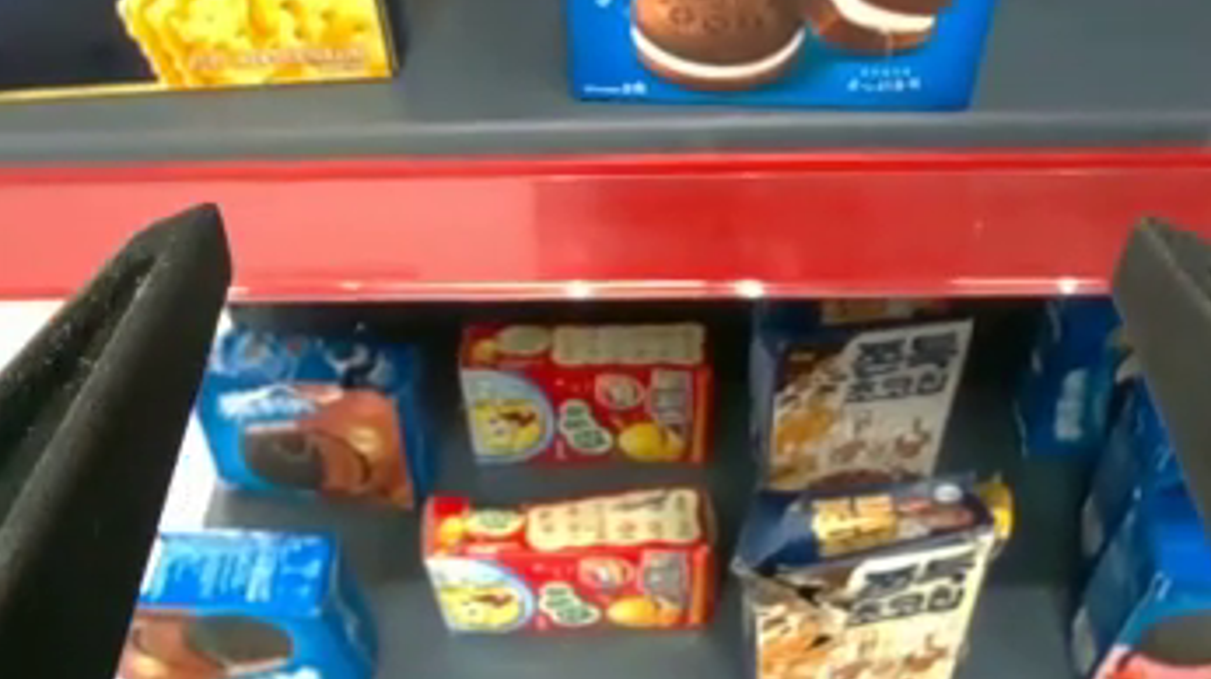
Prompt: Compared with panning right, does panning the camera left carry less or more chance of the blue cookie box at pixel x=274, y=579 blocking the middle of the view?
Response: more

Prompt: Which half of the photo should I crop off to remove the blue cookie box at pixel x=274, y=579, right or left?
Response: left

